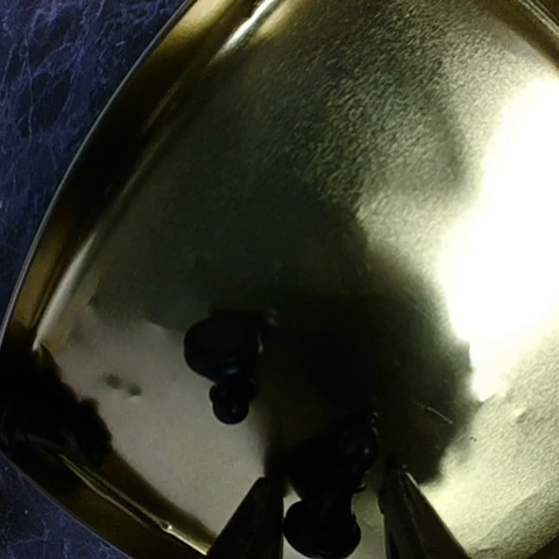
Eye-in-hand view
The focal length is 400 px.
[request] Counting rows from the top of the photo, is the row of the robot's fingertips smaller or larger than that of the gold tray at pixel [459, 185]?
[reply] larger
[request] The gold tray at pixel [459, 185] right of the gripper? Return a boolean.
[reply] true
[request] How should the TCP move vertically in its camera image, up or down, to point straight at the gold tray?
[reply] up
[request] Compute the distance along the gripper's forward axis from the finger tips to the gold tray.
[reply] 0.4 inches
